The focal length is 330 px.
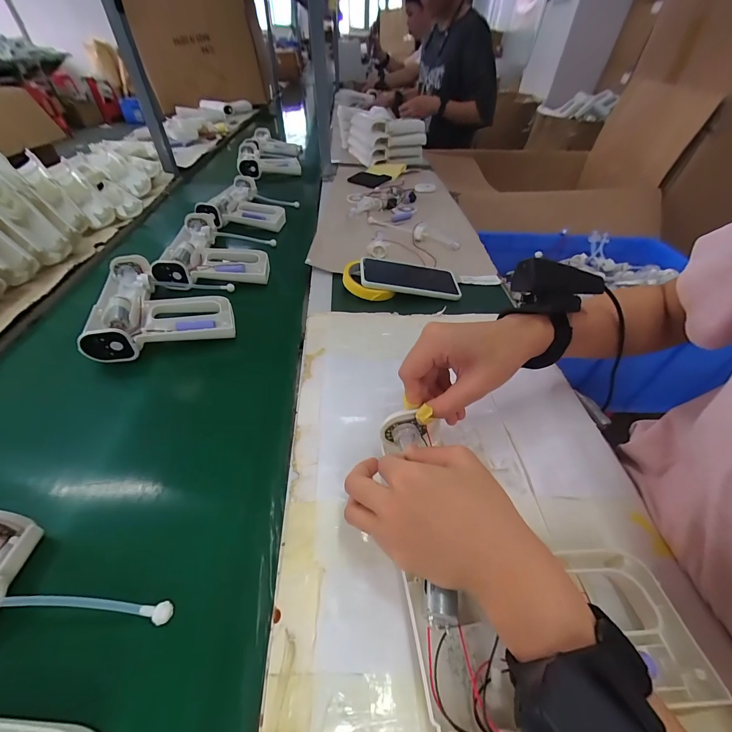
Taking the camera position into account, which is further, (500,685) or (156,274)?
(156,274)

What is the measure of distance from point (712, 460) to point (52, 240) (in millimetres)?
938

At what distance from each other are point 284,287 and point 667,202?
46.06 inches

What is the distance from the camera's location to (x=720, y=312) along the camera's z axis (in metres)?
0.262

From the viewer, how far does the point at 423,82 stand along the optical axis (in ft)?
4.170

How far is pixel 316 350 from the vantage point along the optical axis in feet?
1.453

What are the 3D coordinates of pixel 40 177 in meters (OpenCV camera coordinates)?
(-0.728, -0.421, 0.728)

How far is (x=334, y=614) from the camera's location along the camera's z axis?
24.0 cm

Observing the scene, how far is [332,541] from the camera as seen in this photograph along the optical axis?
0.274 metres

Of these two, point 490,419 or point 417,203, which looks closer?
point 490,419

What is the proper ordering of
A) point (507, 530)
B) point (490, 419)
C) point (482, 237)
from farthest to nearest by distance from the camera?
point (482, 237) → point (490, 419) → point (507, 530)

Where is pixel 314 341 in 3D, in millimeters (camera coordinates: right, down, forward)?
(-72, -34, 455)

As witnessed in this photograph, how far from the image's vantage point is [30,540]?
267 millimetres

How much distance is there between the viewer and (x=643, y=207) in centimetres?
101.7

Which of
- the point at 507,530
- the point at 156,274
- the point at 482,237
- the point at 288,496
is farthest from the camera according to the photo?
the point at 482,237

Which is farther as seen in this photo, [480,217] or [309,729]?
[480,217]

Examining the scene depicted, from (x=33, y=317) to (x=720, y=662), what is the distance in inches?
34.27

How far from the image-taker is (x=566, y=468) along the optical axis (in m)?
0.332

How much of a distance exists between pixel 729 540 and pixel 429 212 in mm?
771

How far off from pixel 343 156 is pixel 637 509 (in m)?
1.343

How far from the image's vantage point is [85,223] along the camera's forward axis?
71.0 centimetres

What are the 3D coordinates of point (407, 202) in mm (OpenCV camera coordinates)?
(109, -424, 846)

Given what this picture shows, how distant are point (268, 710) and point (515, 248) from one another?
3.067 feet
